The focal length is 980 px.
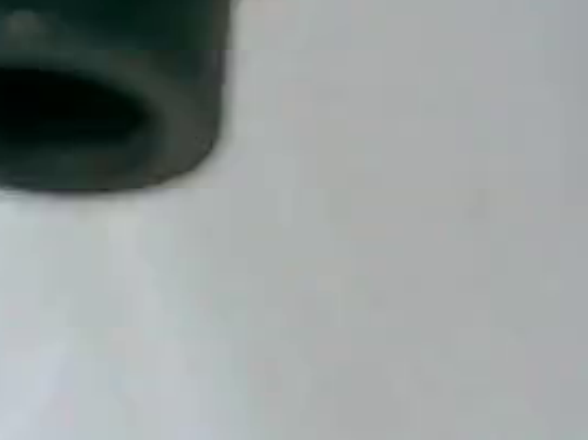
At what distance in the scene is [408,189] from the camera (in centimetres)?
20.9

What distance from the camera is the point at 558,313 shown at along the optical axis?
0.20m

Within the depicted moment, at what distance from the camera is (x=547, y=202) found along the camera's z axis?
0.20m

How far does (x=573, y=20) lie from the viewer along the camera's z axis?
205 mm

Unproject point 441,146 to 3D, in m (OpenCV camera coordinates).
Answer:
(0.031, -0.016, 0.208)

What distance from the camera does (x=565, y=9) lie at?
0.673ft

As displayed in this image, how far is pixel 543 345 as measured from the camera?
0.661ft

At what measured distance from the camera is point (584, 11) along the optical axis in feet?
0.67

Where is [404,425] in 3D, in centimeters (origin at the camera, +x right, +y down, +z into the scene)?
(2.3, 4.4, 20.6)

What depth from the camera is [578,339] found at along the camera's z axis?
200 millimetres
